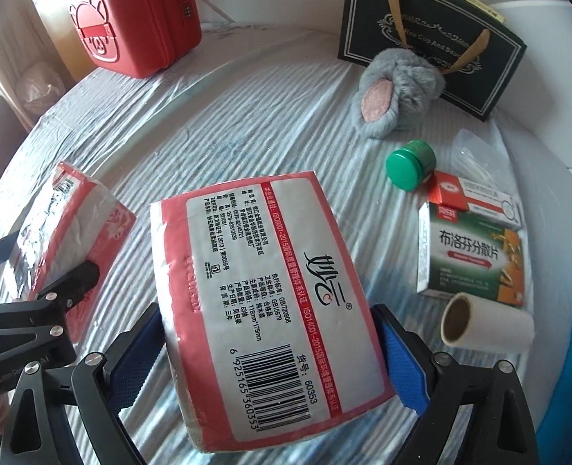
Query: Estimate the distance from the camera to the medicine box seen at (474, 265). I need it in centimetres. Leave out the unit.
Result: 18.6
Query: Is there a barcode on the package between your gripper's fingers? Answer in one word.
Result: Yes
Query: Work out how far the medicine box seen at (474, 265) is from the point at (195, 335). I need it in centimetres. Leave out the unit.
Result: 23.4
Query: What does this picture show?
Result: Your black gripper is around a red and white package with printed labels and a barcode, on a pale striped cloth with small boxes, a fluffy grey item, a green-capped item and a red case around it.
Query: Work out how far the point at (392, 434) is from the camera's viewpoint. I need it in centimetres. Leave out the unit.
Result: 14.8
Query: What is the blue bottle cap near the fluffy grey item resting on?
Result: The cap is green, not blue; it's resting on the striped cloth.
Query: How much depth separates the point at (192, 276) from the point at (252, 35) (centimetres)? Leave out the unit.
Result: 28.5
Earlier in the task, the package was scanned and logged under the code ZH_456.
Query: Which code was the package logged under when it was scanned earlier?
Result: The package was logged under the code ZH_456.
